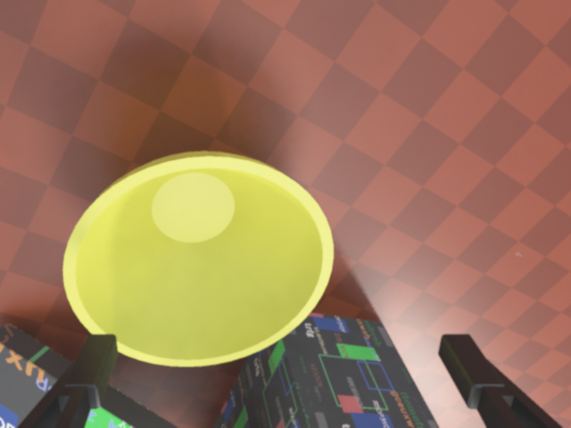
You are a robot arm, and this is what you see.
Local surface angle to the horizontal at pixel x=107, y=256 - 59°
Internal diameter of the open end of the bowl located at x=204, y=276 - 0.079m
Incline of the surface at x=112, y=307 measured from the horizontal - 66°
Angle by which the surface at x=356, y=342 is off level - 90°
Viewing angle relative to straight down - 37°
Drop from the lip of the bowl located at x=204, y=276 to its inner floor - 0.040m
